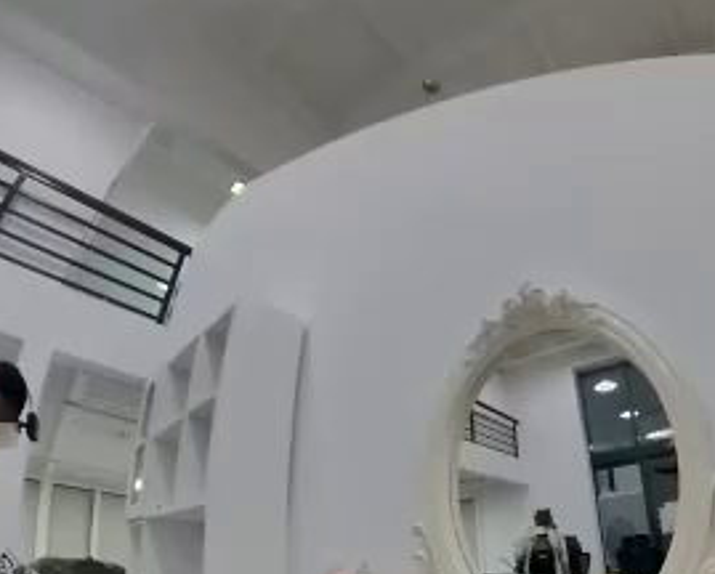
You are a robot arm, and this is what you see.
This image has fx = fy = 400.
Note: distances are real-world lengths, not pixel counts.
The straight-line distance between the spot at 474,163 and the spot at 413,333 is 0.583 metres.
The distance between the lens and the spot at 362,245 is 1.485 metres.
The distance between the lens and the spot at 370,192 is 1.669 metres.
